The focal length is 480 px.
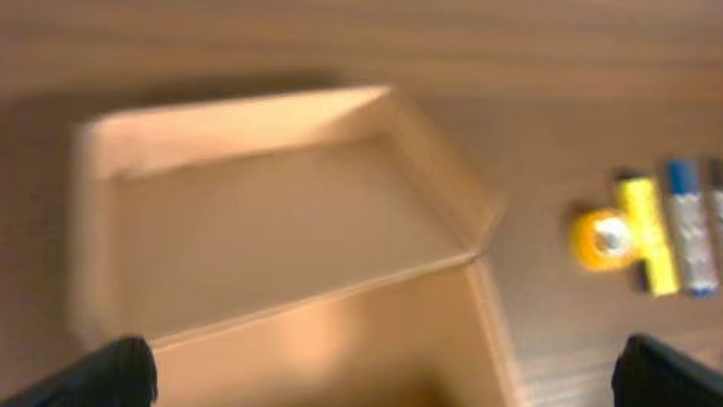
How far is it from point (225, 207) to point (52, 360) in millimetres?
134

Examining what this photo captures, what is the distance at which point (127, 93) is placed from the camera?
1.106ft

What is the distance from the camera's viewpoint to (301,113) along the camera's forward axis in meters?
0.33

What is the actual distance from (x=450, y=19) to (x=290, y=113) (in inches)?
7.97

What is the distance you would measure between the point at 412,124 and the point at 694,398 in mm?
296

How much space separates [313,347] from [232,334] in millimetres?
55

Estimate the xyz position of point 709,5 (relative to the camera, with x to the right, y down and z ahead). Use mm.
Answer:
(438, -250, 561)

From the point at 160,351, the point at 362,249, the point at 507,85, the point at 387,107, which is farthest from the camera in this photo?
the point at 507,85

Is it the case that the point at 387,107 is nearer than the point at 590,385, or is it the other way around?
the point at 387,107

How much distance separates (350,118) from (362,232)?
0.310ft

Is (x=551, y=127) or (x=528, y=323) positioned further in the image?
(x=551, y=127)

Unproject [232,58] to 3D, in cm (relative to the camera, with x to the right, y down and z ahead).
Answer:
(-9.7, -11.0, 36.4)

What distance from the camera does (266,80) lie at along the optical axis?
0.37 m

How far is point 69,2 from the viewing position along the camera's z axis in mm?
338

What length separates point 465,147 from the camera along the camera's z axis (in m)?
0.41

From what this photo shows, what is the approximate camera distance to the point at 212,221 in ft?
0.95

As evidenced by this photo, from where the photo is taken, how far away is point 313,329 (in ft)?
1.12

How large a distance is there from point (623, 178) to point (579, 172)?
55 mm

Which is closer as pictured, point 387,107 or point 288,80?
point 387,107

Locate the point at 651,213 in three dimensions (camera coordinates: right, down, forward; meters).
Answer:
(0.280, 0.010, 0.441)

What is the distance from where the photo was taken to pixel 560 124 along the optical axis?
0.45 meters

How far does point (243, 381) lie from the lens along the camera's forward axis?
321mm

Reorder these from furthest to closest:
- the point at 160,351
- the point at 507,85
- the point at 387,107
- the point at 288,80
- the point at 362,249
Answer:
1. the point at 507,85
2. the point at 288,80
3. the point at 387,107
4. the point at 160,351
5. the point at 362,249
